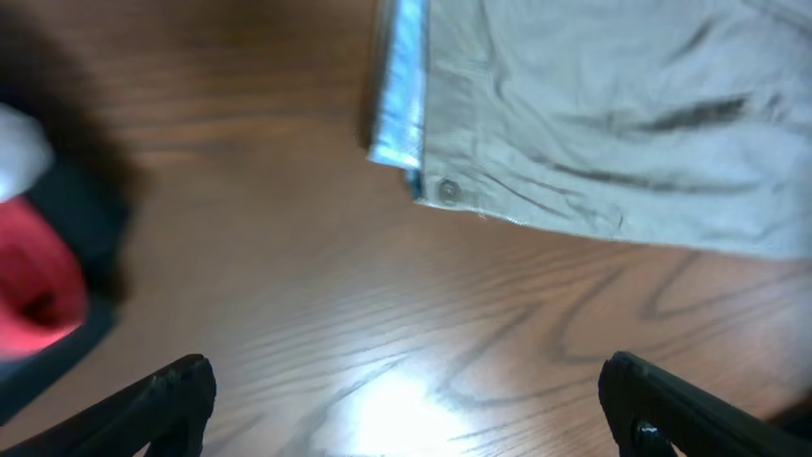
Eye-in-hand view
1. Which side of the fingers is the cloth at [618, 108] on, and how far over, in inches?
right by 7 inches
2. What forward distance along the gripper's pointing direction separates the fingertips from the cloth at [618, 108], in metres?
0.28 metres
